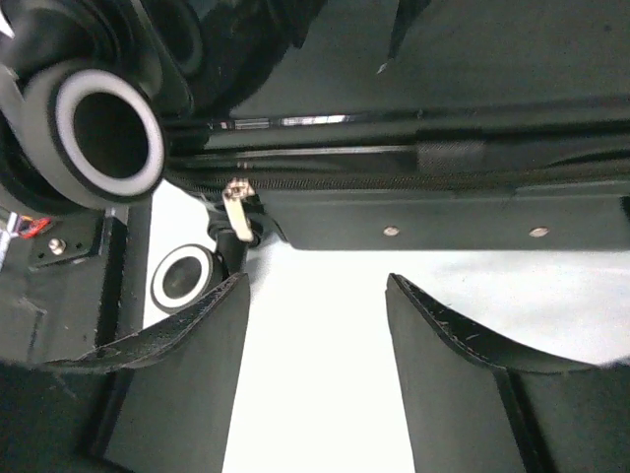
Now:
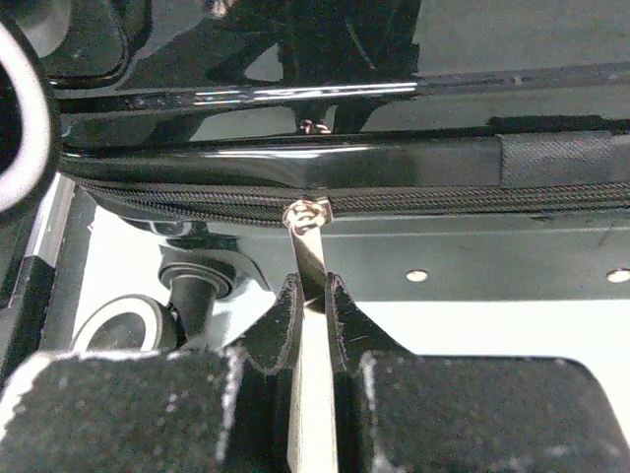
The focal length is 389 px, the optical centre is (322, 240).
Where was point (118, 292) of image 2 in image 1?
[180, 242]
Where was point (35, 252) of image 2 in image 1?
[113, 214]
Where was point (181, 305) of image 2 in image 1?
[225, 252]
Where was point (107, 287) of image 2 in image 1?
[169, 240]
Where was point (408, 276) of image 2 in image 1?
[385, 231]
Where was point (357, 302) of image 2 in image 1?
[354, 251]
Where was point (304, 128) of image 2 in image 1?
[297, 139]
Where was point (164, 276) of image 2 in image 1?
[211, 231]
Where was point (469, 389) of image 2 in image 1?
on the gripper
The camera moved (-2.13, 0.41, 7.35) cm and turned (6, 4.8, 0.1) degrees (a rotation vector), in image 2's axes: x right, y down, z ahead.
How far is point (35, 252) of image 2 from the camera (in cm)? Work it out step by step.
In image 1: (113, 214)
Lens distortion: small
With the camera's turn undone = (113, 214) rotated by (-6, -4.8, -0.1) degrees = (69, 255)
Parallax in x = 69 - 35 = 34 px
Pixels from centre = 69 - 322 = -253 px
Depth = (focal length · move right - pixels from centre · move ahead) / parallax = (389 · (-2.13) - (-253) · 7.35) / 34 = (-828.57 - (-1859.55)) / 34 = 1030.98 / 34 = 30.3 cm
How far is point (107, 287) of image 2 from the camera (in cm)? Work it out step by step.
In image 1: (169, 240)
Lens distortion: small
With the camera's turn undone = (169, 240) rotated by (-6, -4.8, -0.1) degrees = (129, 282)
Parallax in x = 129 - 107 = 22 px
Pixels from centre = 129 - 322 = -193 px
Depth = (focal length · move right - pixels from centre · move ahead) / parallax = (389 · (-2.13) - (-193) · 7.35) / 22 = (-828.57 - (-1418.55)) / 22 = 589.98 / 22 = 26.8 cm
